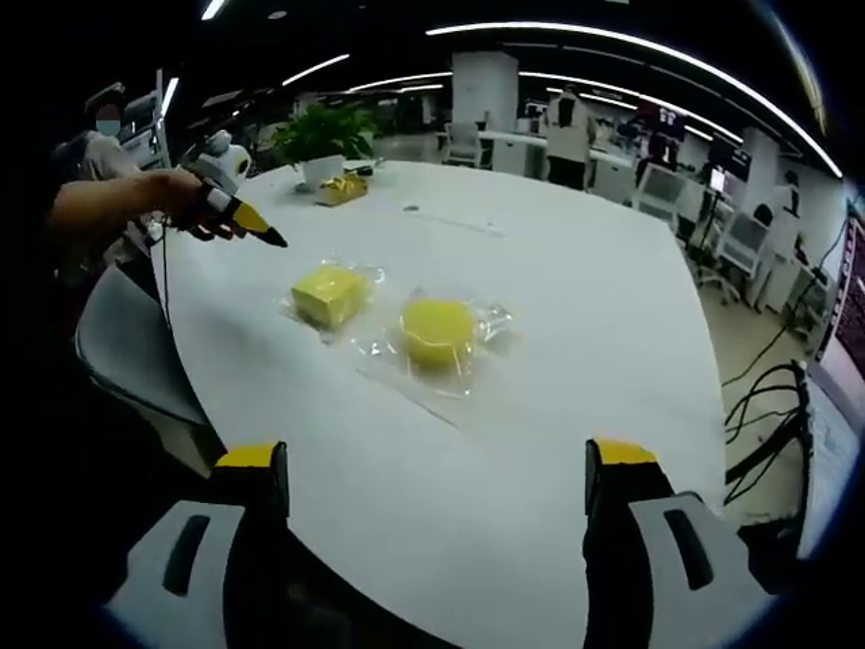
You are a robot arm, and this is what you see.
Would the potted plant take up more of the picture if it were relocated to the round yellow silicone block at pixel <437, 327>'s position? Yes
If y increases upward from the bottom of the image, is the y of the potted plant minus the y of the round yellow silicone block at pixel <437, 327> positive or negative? Positive
